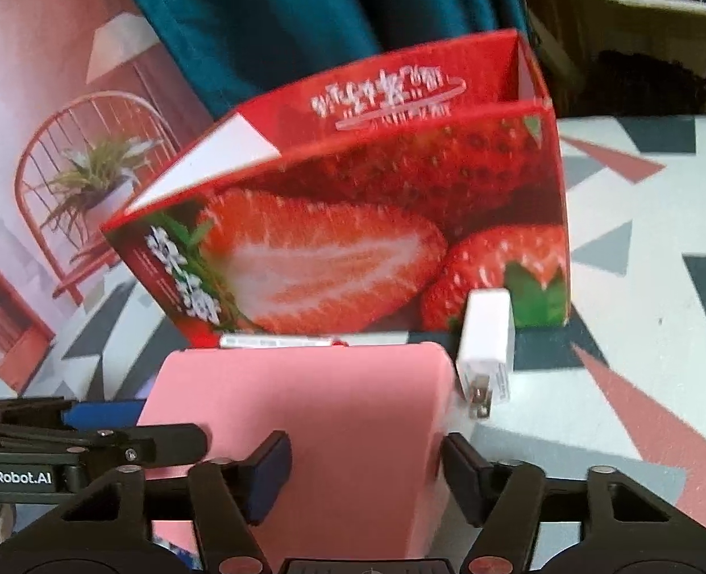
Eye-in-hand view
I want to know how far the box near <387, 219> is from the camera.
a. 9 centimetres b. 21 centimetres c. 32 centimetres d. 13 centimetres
b
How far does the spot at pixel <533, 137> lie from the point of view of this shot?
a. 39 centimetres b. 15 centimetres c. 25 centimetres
b
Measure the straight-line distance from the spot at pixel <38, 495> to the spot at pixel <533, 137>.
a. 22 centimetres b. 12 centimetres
a
